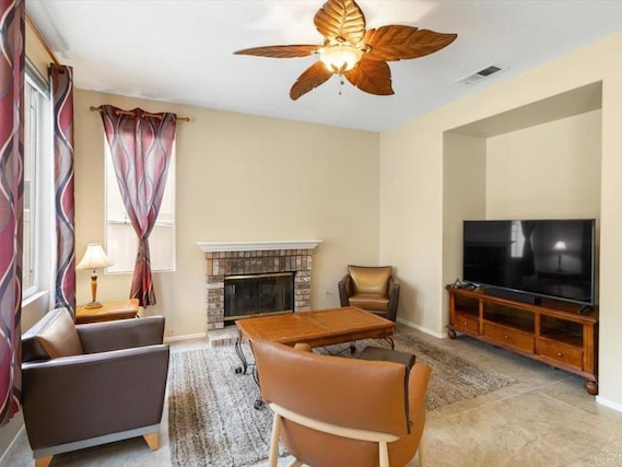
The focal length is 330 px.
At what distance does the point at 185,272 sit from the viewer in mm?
3999

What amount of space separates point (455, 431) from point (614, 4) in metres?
3.04

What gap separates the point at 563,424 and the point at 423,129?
3408mm

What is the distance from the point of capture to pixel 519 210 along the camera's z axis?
4.01 meters

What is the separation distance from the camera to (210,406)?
8.26 feet

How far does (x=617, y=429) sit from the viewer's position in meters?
2.31

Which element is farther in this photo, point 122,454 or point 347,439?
point 122,454

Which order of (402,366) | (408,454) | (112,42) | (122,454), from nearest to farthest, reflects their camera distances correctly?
(402,366) → (408,454) → (122,454) → (112,42)

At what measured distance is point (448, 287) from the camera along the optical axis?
407 cm

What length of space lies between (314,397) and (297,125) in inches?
155

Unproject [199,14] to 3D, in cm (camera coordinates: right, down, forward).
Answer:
(-79, -154, 230)

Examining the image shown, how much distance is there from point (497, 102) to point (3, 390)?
445cm

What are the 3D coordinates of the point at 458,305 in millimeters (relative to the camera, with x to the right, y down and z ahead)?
(1816, 891, 4118)

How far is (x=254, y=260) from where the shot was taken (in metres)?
4.22

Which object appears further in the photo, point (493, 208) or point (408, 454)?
point (493, 208)

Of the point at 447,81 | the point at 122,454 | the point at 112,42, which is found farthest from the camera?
the point at 447,81

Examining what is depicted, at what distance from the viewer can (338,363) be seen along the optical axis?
132 cm

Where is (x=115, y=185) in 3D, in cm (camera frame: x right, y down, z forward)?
(-224, -55, 369)

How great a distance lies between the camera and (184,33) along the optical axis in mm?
2511

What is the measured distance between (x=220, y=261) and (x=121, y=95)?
7.21 ft

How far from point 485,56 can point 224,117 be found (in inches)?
115

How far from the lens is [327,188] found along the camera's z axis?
15.9 feet

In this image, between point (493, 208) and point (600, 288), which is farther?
point (493, 208)
